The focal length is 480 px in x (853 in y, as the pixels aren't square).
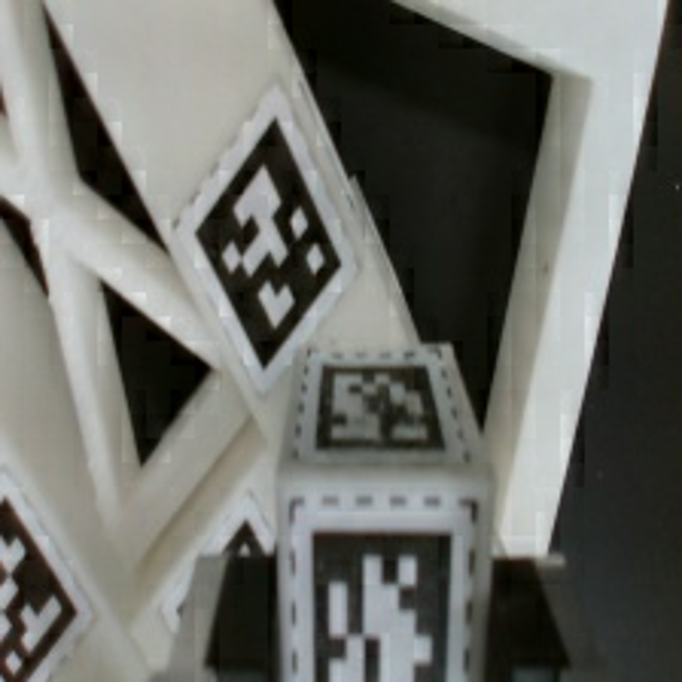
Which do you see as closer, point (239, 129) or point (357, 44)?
point (239, 129)

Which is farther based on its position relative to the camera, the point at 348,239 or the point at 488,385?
the point at 488,385

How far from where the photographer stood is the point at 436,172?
187 mm

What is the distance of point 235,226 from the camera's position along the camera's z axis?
0.294 feet

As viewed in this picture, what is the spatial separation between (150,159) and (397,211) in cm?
11.6

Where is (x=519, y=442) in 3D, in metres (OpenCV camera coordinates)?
(0.063, 0.022, 0.175)

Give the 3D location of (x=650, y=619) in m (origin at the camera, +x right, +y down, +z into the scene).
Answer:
(0.142, 0.075, 0.226)

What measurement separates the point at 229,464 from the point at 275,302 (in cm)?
2.4

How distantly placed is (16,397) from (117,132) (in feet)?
0.126

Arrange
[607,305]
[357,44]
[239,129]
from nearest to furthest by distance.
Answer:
[239,129] → [357,44] → [607,305]

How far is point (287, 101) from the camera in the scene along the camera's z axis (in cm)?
8.6

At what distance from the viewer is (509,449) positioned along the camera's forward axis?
0.179 meters

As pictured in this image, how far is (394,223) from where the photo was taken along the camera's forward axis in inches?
7.47

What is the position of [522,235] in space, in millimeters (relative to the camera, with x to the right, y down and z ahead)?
(70, -22, 192)

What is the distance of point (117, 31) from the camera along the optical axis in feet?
0.274

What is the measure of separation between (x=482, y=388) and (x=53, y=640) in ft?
0.517

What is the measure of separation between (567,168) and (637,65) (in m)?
0.026

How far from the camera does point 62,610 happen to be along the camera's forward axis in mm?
101

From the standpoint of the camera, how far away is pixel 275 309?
92 millimetres

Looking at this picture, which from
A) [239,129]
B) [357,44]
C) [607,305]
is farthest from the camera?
[607,305]

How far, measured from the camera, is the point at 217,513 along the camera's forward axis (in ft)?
0.328

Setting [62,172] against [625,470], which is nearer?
[62,172]

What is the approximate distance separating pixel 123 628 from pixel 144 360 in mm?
102
